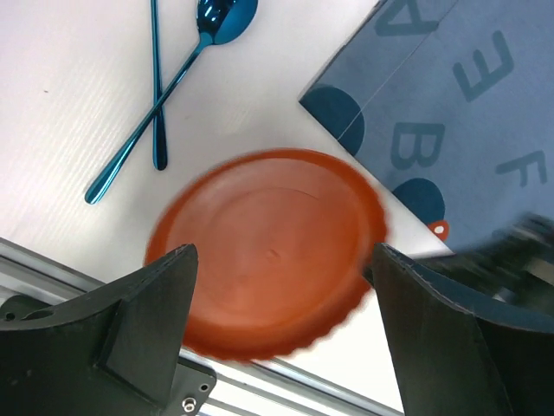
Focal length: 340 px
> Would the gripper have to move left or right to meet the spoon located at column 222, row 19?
Left.
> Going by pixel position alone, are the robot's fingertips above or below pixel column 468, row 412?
Above.
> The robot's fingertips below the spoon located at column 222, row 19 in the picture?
Yes.
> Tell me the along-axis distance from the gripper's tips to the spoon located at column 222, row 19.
18.7 cm.
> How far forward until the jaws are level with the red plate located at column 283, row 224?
7.0 cm.
